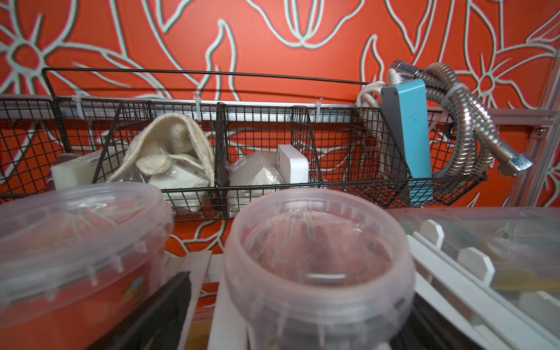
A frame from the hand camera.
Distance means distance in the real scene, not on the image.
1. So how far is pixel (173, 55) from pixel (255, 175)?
232 millimetres
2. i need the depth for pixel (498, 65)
410 millimetres
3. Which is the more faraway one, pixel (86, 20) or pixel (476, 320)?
pixel (86, 20)
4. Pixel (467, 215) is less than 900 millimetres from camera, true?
yes
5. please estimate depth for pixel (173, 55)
304 millimetres
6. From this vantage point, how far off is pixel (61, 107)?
268 millimetres
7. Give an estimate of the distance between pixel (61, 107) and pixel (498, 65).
780 millimetres
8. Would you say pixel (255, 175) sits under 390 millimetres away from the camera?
yes
